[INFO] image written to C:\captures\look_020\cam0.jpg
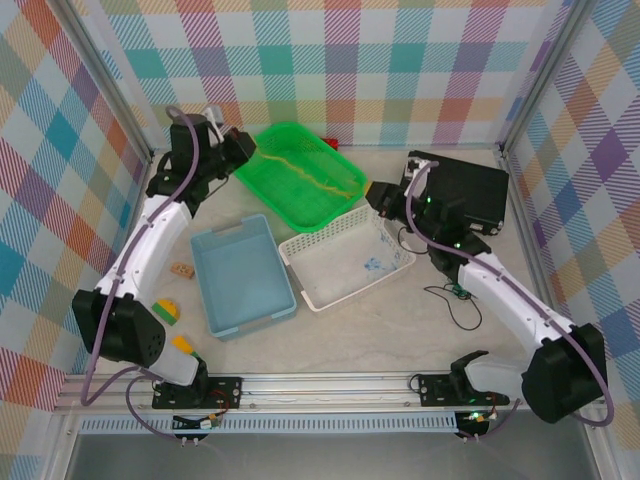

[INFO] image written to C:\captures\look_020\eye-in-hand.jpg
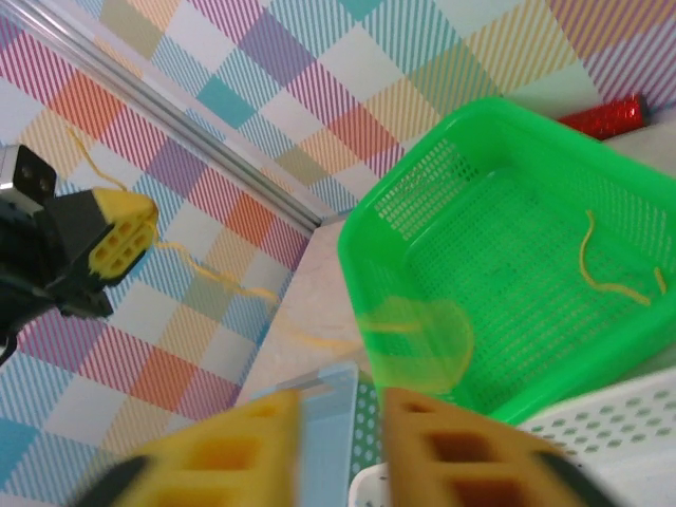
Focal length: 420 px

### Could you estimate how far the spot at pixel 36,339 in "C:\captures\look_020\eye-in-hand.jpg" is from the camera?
62.7 cm

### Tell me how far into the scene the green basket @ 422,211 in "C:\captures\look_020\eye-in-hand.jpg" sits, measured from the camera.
57.9 cm

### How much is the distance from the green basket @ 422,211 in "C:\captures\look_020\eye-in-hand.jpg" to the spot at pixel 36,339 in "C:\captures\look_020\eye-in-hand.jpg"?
60.9 cm

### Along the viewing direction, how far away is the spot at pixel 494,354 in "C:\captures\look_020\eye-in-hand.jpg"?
40.4 cm

